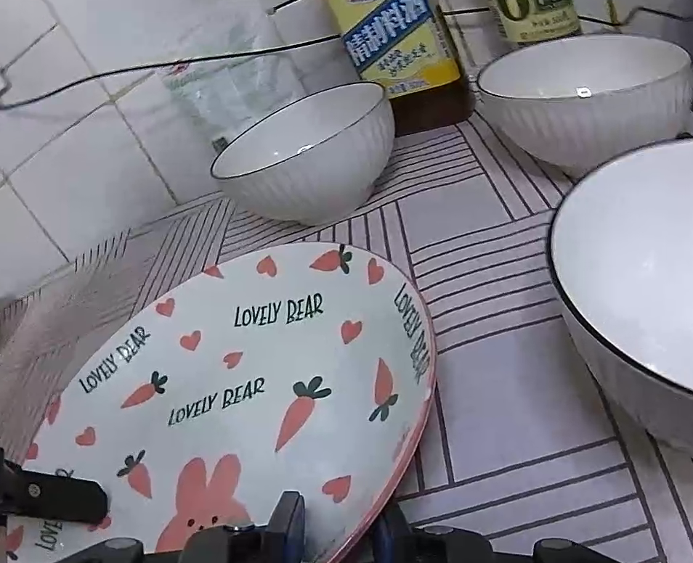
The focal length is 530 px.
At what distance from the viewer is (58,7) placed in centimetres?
38.5

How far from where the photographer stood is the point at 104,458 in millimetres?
226

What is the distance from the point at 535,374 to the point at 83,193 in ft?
1.54

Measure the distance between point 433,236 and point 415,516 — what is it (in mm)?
154

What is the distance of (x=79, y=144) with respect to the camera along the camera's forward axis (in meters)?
0.46

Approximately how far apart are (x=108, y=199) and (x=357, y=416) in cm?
41.5

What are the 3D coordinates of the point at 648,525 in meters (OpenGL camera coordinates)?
(0.085, -0.063, -0.122)

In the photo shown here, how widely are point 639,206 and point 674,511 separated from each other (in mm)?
94

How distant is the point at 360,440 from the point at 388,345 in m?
0.04

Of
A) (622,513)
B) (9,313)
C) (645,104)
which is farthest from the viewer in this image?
(9,313)

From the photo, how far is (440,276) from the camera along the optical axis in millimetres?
246

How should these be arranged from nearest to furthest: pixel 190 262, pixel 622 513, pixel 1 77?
pixel 622 513 → pixel 190 262 → pixel 1 77

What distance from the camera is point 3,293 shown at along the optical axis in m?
0.55

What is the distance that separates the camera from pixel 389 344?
0.20 meters

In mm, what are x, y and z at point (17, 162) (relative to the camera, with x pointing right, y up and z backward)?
(-325, 135, -465)

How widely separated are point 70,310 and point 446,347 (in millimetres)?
350

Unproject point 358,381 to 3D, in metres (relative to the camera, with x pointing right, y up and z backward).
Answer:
(0.005, -0.037, -0.199)

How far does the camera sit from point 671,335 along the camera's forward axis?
5.93 inches

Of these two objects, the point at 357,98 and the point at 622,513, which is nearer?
the point at 622,513

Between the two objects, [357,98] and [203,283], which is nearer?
[203,283]

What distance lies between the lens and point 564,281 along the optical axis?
13.1 centimetres

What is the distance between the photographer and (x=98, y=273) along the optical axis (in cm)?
45.7

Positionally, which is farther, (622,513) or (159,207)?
(159,207)
